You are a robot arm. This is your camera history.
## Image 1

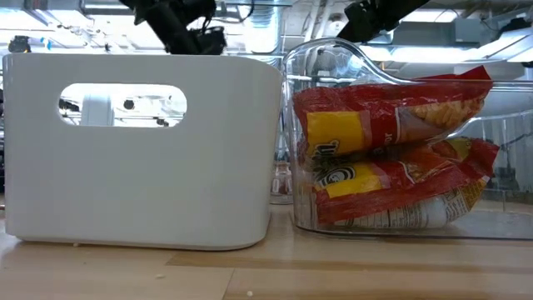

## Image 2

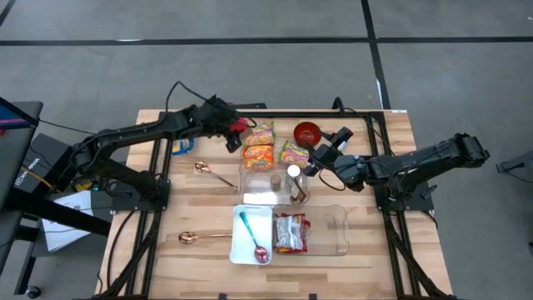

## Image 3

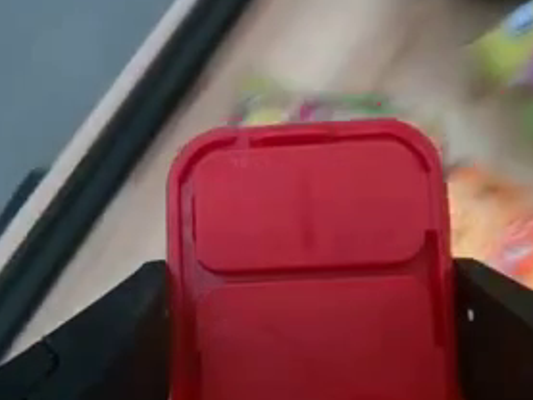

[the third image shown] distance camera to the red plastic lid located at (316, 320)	0.099 m
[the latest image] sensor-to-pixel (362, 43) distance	0.353 m
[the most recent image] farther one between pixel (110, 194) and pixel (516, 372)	pixel (110, 194)
